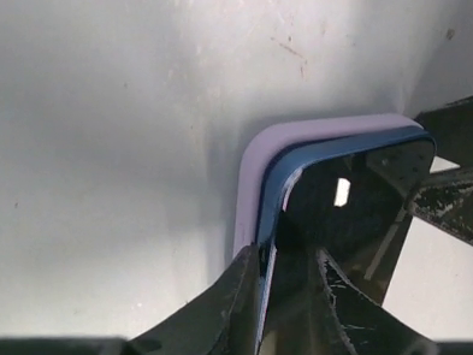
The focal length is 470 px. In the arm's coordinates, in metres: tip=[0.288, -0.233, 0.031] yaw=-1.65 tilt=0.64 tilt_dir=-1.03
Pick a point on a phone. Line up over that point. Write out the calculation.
Phone: pixel (356, 209)
Where the gripper would land: (281, 250)
Offset right in the picture: about 0.026 m
Offset up in the picture: about 0.009 m
Picture right, in the arm's axes = (cos(yaw), sin(yaw)) = (cos(-1.65), sin(-1.65)) = (-0.079, -0.997)
Picture up, in the arm's axes = (-sin(yaw), cos(yaw)) = (0.997, -0.079)
Move = offset right * picture right + offset up * picture up = 0.026 * (-0.079, -0.997) + 0.009 * (0.997, -0.079) = (0.007, -0.027) m
Goal = tip + move = (0.288, -0.233) + (0.007, -0.027) = (0.295, -0.260) m
Length of the move = sqrt(0.007^2 + (-0.027)^2) = 0.028 m
Lined up already (within 0.02 m)? 0.028 >= 0.02, so no
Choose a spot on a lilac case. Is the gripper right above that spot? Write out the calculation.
Lilac case: pixel (314, 130)
Where the gripper would land: (281, 250)
Offset right in the picture: about 0.019 m
Offset up in the picture: about 0.034 m
Picture right, in the arm's axes = (cos(yaw), sin(yaw)) = (cos(-1.65), sin(-1.65)) = (-0.079, -0.997)
Picture up, in the arm's axes = (-sin(yaw), cos(yaw)) = (0.997, -0.079)
Move = offset right * picture right + offset up * picture up = 0.019 * (-0.079, -0.997) + 0.034 * (0.997, -0.079) = (0.032, -0.022) m
Goal = tip + move = (0.288, -0.233) + (0.032, -0.022) = (0.320, -0.255) m
Length of the move = sqrt(0.032^2 + (-0.022)^2) = 0.039 m
Lined up (within 0.02 m)? 0.039 >= 0.02, so no
